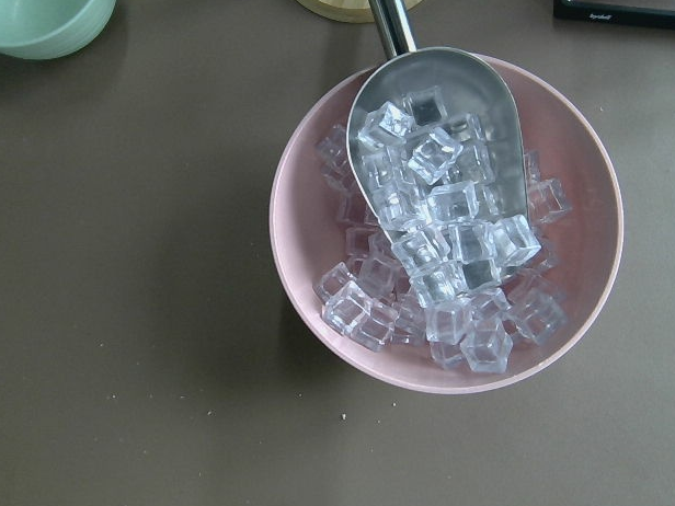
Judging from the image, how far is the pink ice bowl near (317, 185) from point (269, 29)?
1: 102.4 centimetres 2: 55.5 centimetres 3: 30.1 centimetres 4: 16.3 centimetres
4
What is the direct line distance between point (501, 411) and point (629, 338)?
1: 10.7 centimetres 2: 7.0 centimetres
1
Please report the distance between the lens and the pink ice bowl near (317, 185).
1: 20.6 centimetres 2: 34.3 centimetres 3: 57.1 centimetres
2
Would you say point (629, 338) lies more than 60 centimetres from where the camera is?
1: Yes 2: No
2
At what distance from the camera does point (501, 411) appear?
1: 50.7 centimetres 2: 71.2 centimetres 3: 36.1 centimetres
3
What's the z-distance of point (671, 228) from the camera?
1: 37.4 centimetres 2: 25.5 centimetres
1
